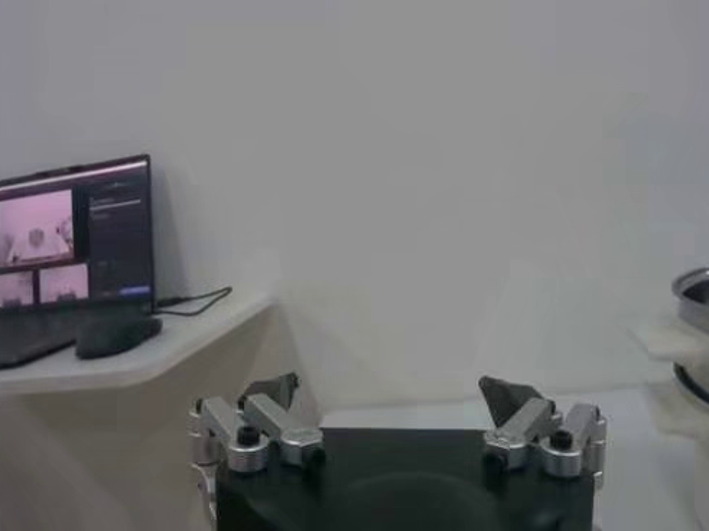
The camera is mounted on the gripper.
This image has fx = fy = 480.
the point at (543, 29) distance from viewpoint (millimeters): 664
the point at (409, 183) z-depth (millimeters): 732
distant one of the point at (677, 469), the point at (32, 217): point at (32, 217)
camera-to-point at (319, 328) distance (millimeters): 793
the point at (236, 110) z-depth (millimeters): 785
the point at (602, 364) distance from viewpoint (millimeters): 694
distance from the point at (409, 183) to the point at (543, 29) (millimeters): 288
